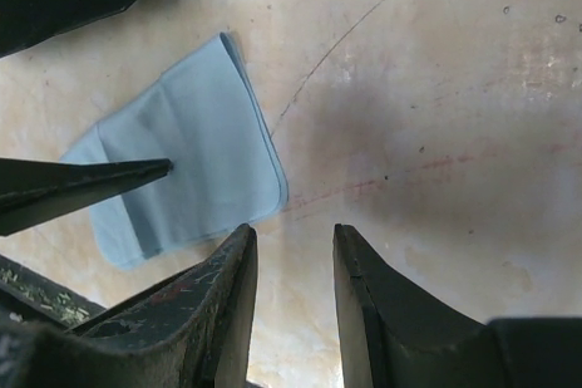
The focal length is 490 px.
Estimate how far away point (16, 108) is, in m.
0.28
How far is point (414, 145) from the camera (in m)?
0.14
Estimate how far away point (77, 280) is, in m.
0.28
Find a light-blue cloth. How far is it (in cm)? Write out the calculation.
Position in the image: (197, 118)
Opposite edges: (144, 91), (206, 239)
Size in pixels = √((206 − 144)² + (239 − 91)²) = 160 px
Real size ≈ 6.9 cm
Distance = focal length × real size / size in pixels = 490 × 6.9 / 160 = 21.1 cm
